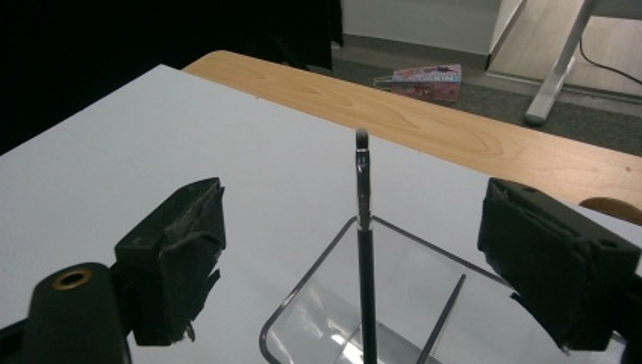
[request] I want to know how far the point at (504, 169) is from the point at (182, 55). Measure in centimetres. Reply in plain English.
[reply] The vector from the point at (504, 169) to the point at (182, 55) has a length of 108.7 centimetres.
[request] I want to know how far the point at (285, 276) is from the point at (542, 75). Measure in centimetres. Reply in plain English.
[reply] The vector from the point at (285, 276) to the point at (542, 75) has a length of 168.3 centimetres.
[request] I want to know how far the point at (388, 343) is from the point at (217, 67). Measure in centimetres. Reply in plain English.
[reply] The vector from the point at (388, 343) to the point at (217, 67) has a length of 44.7 centimetres.
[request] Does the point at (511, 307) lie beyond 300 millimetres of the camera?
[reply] No.
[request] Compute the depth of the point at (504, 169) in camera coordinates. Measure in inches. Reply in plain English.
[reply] From the lens, the point at (504, 169) is about 11.5 inches away.
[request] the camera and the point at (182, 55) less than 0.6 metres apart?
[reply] No.
